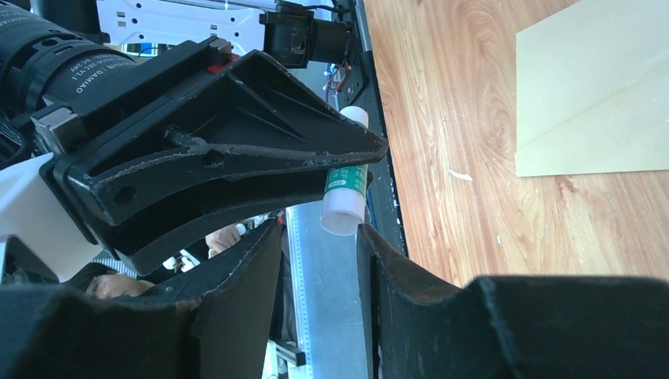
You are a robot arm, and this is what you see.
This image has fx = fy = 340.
(1) Measure the gap from the fingertips to the glue stick. Use centimetres.
Solution: Around 1.8 cm to the glue stick.
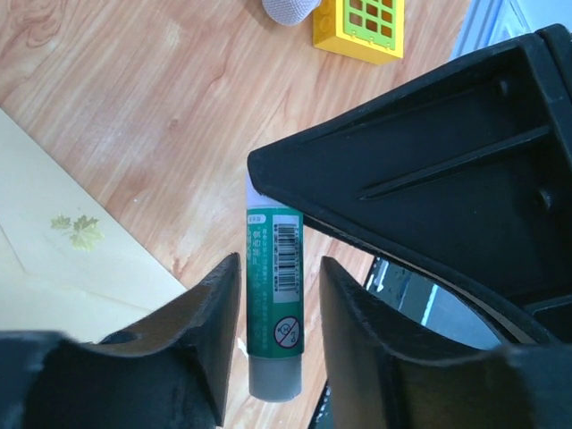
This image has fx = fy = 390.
(2) Measure the gap from the fingertips to the envelope. Use centimetres.
Solution: Around 18.2 cm to the envelope.
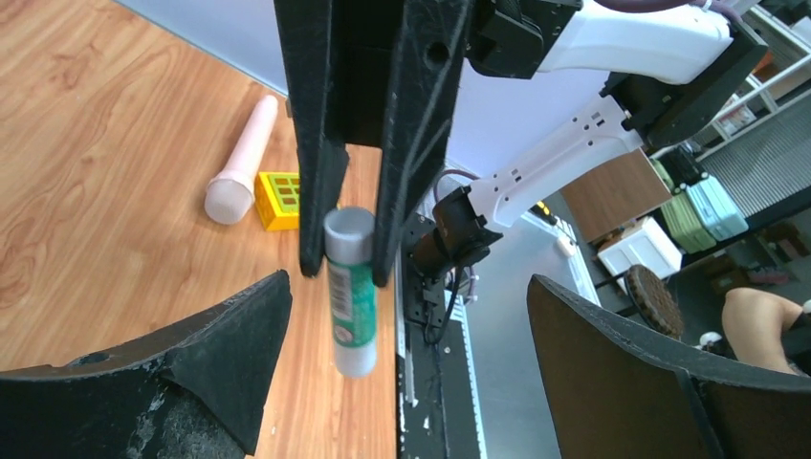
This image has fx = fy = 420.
(3) Measure the gap from the fingertips to the glue stick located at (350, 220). Use centimetres.
Solution: Around 3.0 cm to the glue stick.
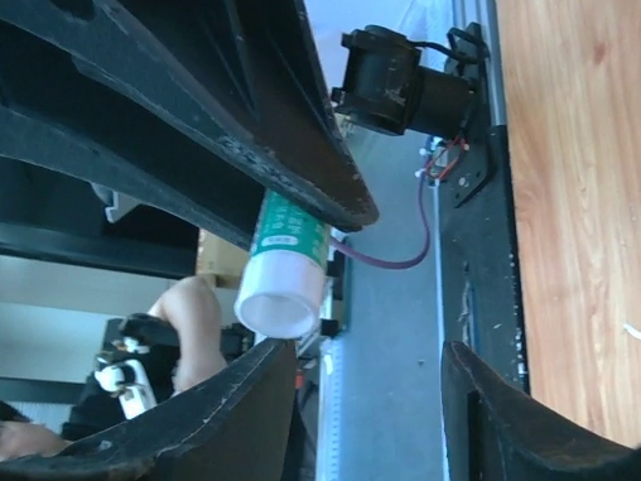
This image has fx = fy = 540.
(4) Measure the gap from the fingertips to the glue stick. Use centimetres.
Solution: Around 3.6 cm to the glue stick.
